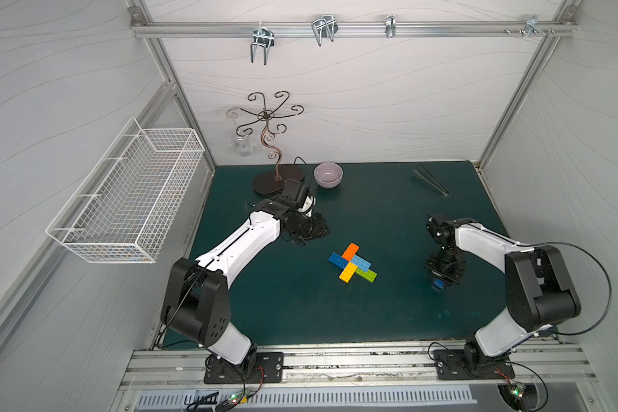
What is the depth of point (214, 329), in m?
0.453
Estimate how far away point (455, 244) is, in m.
0.689
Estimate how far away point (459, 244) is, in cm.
67.3
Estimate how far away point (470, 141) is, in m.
1.186
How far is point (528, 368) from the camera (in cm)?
67.8
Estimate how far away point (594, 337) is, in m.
0.749
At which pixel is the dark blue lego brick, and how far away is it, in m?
(334, 257), 0.941 m
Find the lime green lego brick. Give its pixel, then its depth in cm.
(370, 276), 91.3 cm
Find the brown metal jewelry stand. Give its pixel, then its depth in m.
(268, 183), 1.143 m
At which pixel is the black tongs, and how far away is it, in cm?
(437, 186), 115.4 cm
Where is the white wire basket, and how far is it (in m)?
(155, 171), 0.777 m
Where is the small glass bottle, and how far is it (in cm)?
(242, 144), 100.5 cm
